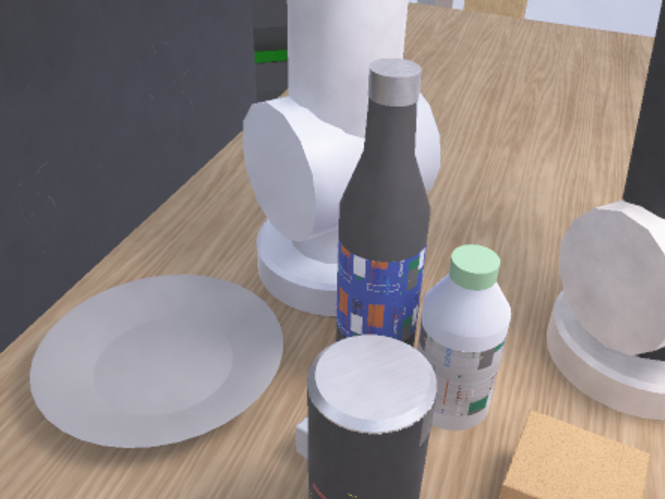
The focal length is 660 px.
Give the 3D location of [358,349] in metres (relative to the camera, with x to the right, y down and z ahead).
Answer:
(0.014, 0.053, 0.344)

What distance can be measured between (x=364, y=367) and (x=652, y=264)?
0.20 metres

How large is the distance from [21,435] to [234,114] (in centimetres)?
110.3

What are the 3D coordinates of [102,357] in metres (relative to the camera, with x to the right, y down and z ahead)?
(-0.171, 0.081, 0.502)

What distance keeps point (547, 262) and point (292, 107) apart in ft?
0.96

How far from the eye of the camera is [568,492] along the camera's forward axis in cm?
36.2

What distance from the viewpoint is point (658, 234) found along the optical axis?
15.64 inches

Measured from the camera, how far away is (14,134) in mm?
885

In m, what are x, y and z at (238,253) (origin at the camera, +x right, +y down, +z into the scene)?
(-0.086, 0.004, 0.616)

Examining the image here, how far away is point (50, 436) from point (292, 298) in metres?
0.20

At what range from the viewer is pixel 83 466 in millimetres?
429

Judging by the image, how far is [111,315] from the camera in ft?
1.74

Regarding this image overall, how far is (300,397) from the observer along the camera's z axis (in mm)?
476

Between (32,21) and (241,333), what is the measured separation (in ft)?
1.95

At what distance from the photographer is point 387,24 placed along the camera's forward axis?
44.0 cm

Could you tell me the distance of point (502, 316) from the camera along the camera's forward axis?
0.41 m

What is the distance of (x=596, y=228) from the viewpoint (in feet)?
1.44
